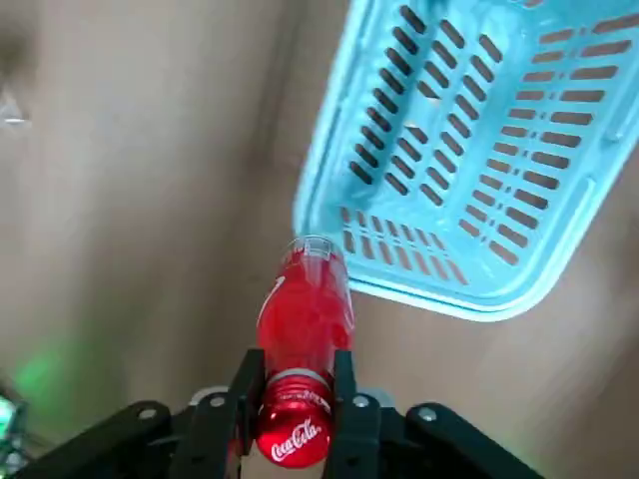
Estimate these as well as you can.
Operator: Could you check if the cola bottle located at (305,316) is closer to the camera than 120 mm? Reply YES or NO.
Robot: NO.
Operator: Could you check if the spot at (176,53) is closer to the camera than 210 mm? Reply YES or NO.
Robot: NO.
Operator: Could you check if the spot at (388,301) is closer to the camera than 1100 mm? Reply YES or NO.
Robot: YES.
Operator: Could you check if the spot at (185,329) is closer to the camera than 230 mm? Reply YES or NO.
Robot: NO.
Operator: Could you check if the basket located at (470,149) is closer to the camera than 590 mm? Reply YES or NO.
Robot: YES.
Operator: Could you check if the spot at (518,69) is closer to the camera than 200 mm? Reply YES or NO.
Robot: NO.
